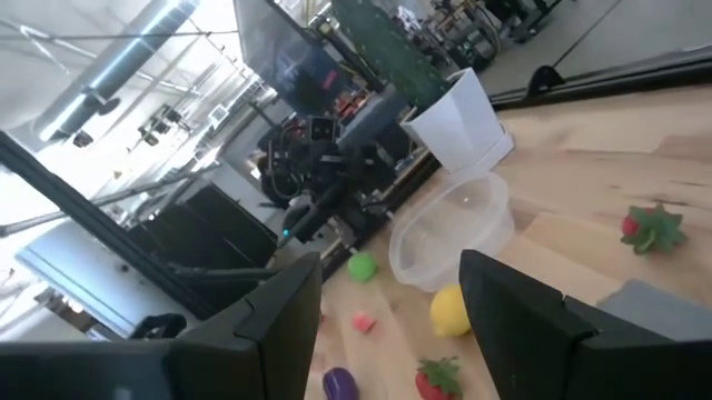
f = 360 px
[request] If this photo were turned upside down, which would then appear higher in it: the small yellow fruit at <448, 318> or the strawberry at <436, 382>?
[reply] the strawberry
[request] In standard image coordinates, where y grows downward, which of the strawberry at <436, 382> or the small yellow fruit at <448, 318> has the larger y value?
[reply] the strawberry
